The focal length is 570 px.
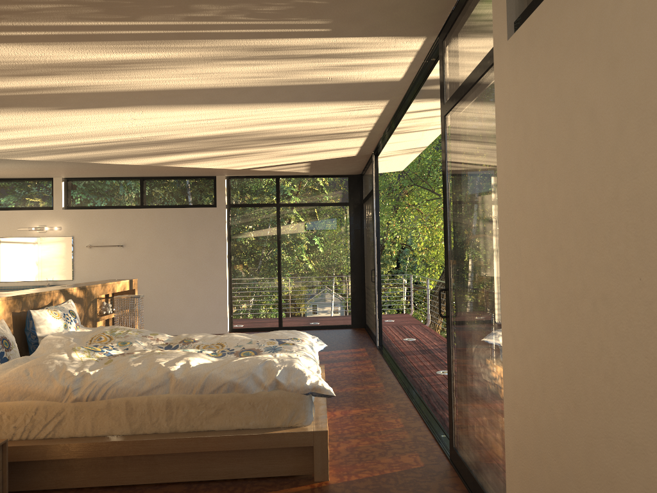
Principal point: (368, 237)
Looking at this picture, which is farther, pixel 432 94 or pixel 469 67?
pixel 432 94

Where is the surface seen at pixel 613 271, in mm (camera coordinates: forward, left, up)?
(1367, -592, -82)

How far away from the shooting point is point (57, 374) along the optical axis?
10.2ft

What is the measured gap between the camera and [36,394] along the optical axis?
9.89 feet

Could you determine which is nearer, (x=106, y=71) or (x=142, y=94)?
(x=106, y=71)

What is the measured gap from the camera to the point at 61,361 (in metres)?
3.21

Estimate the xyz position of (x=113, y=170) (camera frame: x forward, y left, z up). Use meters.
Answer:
(6.54, 2.93, 0.78)

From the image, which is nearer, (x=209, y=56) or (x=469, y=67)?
(x=469, y=67)

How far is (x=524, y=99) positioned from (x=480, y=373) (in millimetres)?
1304

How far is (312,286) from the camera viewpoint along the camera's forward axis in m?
9.12

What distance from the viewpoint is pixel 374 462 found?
3279mm

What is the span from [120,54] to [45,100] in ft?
2.57

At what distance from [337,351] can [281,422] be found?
13.0 feet

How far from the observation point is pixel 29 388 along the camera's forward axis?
3022 millimetres

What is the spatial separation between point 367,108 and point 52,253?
20.6 feet

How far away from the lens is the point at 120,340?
392 cm

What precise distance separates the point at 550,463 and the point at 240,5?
2.19 m

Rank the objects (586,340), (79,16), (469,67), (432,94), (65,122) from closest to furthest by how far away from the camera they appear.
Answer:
(586,340) → (79,16) → (469,67) → (65,122) → (432,94)

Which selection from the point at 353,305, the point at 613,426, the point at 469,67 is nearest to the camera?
the point at 613,426

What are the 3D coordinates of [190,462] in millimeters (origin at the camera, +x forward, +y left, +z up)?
(3044, 953, -1205)

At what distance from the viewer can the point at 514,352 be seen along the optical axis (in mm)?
2071

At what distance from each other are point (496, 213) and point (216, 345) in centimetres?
249

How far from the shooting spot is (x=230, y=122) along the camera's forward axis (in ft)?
14.7
